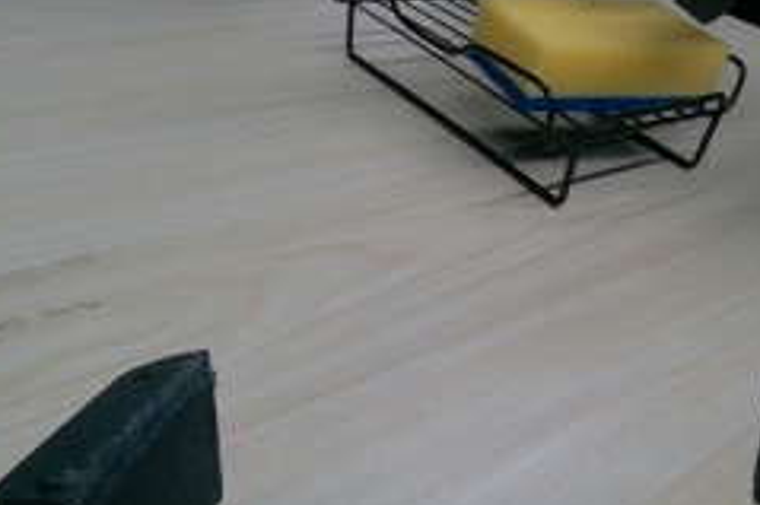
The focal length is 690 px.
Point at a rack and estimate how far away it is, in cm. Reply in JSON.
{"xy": [408, 23], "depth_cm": 40.3}
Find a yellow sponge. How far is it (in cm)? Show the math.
Location: (605, 46)
Opposite edges: (474, 40), (728, 56)
Apparent size = √((728 - 474)² + (56 - 40)²) = 255 px
Actual size ≈ 12.7 cm
Depth = focal length × actual size / apparent size = 690 × 12.7 / 255 = 34.4 cm
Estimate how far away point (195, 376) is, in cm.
9.2
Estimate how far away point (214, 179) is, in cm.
30.6
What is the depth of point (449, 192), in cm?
32.7
